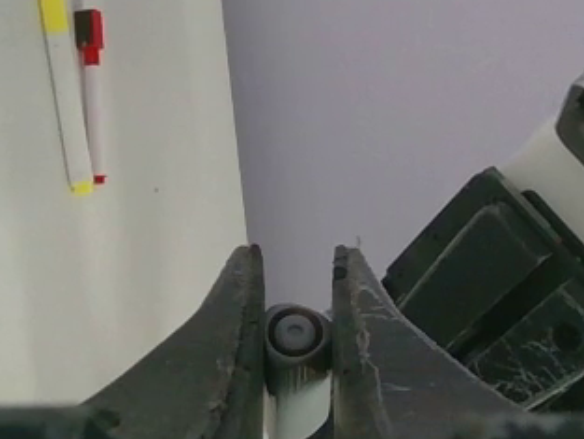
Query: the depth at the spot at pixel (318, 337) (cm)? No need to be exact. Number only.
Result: 12
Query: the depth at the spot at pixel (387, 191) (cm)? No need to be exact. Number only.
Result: 74
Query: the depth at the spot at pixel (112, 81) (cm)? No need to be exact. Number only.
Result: 51
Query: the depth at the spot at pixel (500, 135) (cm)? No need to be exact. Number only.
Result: 71
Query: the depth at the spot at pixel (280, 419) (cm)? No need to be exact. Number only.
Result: 14
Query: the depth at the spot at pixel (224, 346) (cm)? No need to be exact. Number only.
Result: 10
